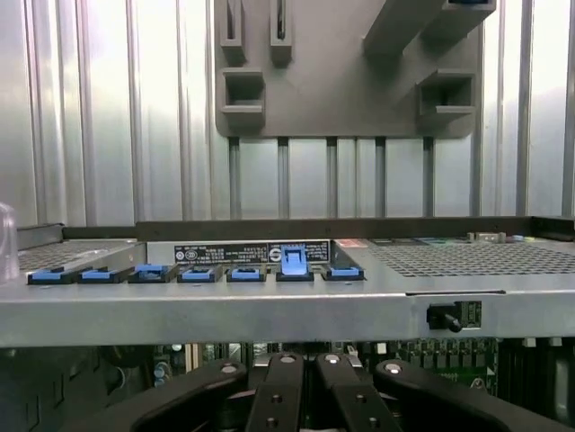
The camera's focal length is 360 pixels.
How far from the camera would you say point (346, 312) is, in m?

approx. 0.12 metres

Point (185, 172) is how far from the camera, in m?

approx. 0.29 metres

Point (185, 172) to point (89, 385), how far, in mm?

approx. 162 millimetres

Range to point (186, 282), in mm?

approx. 143 millimetres

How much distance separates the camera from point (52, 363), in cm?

approx. 17 centimetres

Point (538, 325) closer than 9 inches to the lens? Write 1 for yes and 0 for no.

1

